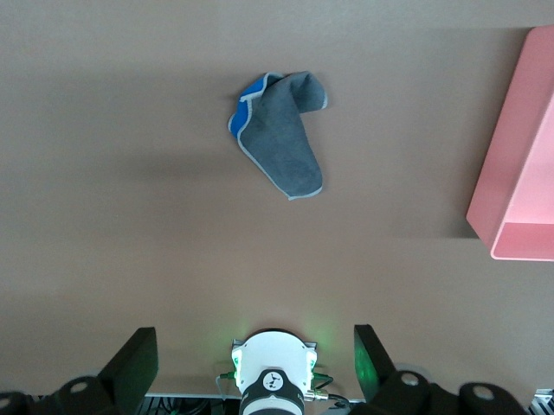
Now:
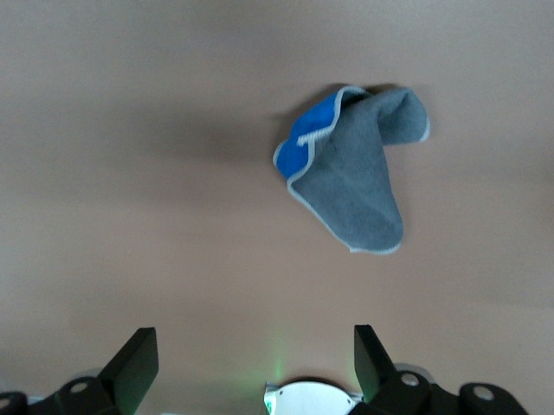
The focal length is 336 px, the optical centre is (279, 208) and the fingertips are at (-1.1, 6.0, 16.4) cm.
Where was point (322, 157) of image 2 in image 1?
[258, 114]
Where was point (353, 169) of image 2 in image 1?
[280, 125]
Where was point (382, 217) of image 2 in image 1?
[306, 167]
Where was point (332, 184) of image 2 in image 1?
[270, 143]
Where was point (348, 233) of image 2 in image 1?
[284, 181]
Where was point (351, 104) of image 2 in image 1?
[275, 83]
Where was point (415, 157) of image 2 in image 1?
[321, 121]
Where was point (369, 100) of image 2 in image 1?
[285, 79]
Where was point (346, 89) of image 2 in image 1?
[270, 73]
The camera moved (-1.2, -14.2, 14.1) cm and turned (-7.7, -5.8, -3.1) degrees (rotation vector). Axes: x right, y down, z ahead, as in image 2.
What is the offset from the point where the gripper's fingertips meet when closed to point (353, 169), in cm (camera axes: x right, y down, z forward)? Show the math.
In image 1: (280, 125)
Lens distortion: small
Corrected for the turn = (280, 125) rotated by (7.7, 5.8, 3.1) degrees = (321, 76)
Disparity in y = 76 − 169 = -93 px
Pixels from centre = 76 − 208 = -132 px
Depth = (focal length × move down − pixels from centre × move ahead) / disparity = (336 × (-14.2) − (-132) × 14.1) / (-93) = (-4771.2 − (-1861.2)) / (-93) = -2910 / (-93) = 31.3 cm
Right of the camera = (x − centre x) × depth / focal length = (353 − 279) × 31.3 / 336 = 6.9 cm
Down from the camera = (y − centre y) × depth / focal length = (169 − 208) × 31.3 / 336 = -3.6 cm
From the fingertips = (right, down, depth) − fingertips = (6.9, -3.6, 31.3) − (-1.1, 6.0, 16.4) = (8.0, -9.6, 14.9) cm
Between the fingers? no
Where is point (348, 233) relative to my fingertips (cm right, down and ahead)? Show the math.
In image 1: (284, 181)
Lens distortion: small
Corrected for the turn = (284, 181) rotated by (7.7, 5.8, 3.1) degrees = (321, 136)
Disparity in y = 136 − 233 = -97 px
Pixels from centre = 136 − 208 = -72 px
Depth = (focal length × move down − pixels from centre × move ahead) / disparity = (336 × (-14.2) − (-72) × 14.1) / (-97) = (-4771.2 − (-1015.2)) / (-97) = -3756 / (-97) = 38.7 cm
Right of the camera = (x − centre x) × depth / focal length = (348 − 279) × 38.7 / 336 = 7.9 cm
Down from the camera = (y − centre y) × depth / focal length = (233 − 208) × 38.7 / 336 = 2.9 cm
From the fingertips = (right, down, depth) − fingertips = (7.9, 2.9, 38.7) − (-1.1, 6.0, 16.4) = (9.0, -3.1, 22.3) cm
Between the fingers? no
